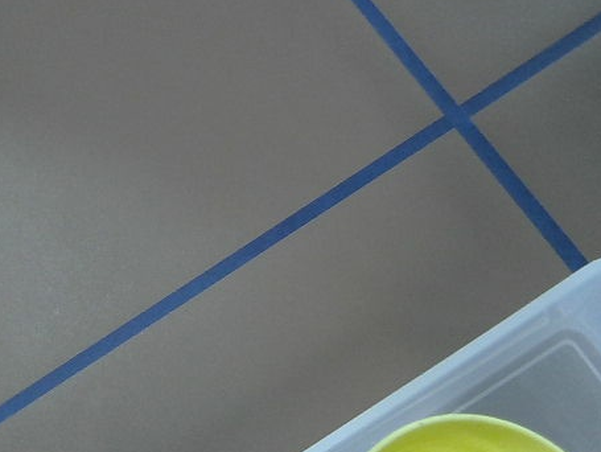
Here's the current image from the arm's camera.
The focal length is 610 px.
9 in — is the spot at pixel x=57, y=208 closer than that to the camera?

No

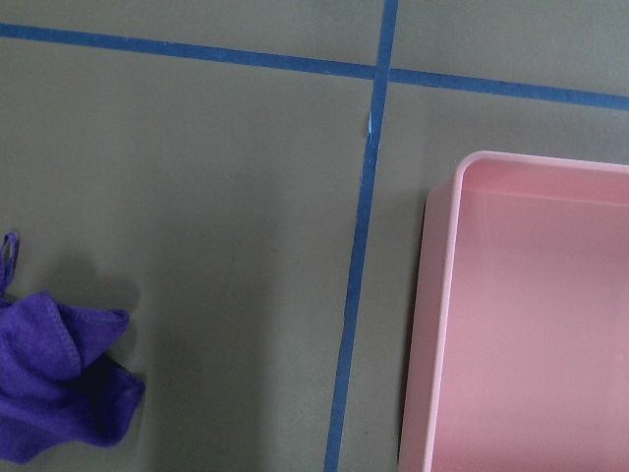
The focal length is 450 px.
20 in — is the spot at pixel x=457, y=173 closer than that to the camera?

Yes

